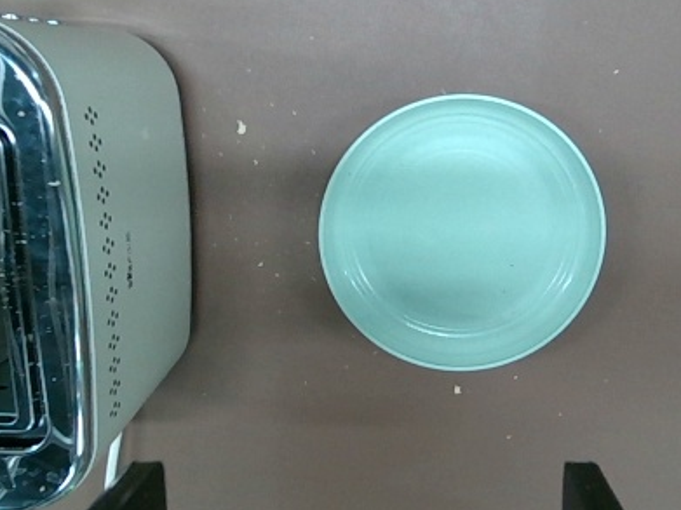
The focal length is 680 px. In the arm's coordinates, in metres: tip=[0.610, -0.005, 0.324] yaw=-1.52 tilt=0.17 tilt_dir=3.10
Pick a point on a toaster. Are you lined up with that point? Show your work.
Toaster: pixel (14, 143)
Where the gripper would land: (401, 193)
Error right in the image ≈ -0.165 m
Error up in the image ≈ 0.063 m
Image right, in the arm's axes = (cos(yaw), sin(yaw)) = (cos(-1.52), sin(-1.52)) = (0.051, -0.999)
Image up, in the arm's axes = (-sin(yaw), cos(yaw)) = (0.999, 0.051)
Move = error right · image right + error up · image up = -0.165 · (0.051, -0.999) + 0.063 · (0.999, 0.051) = (0.055, 0.168) m
Goal = tip + move = (0.610, -0.005) + (0.055, 0.168) = (0.665, 0.163) m
Length of the move = √(0.055² + 0.168²) = 0.177 m
Lined up (within 0.02 m)? 0.177 ≥ 0.02, so no
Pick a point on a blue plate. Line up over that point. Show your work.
Blue plate: pixel (464, 213)
Where the gripper would land: (401, 193)
Error right in the image ≈ 0.044 m
Error up in the image ≈ -0.015 m
Image right, in the arm's axes = (cos(yaw), sin(yaw)) = (cos(-1.52), sin(-1.52)) = (0.051, -0.999)
Image up, in the arm's axes = (-sin(yaw), cos(yaw)) = (0.999, 0.051)
Move = error right · image right + error up · image up = 0.044 · (0.051, -0.999) + (-0.015) · (0.999, 0.051) = (-0.013, -0.045) m
Goal = tip + move = (0.610, -0.005) + (-0.013, -0.045) = (0.597, -0.050) m
Length of the move = √((-0.013)² + (-0.045)²) = 0.047 m
Lined up before moving (within 0.02 m)? 0.047 ≥ 0.02, so no
